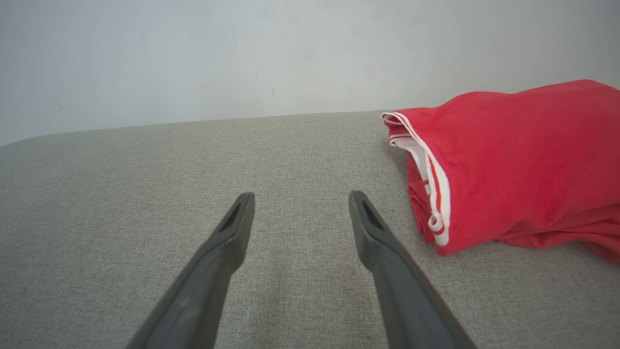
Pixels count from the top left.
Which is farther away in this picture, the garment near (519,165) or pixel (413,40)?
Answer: My answer is pixel (413,40).
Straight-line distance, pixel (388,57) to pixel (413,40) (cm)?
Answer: approx 5.7 cm
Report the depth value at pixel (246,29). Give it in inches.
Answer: 18.8 in or so.
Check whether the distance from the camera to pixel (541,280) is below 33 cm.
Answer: yes
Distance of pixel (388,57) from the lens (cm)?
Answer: Maybe 49.7 cm.
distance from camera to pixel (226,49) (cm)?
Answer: The depth is 50.0 cm.
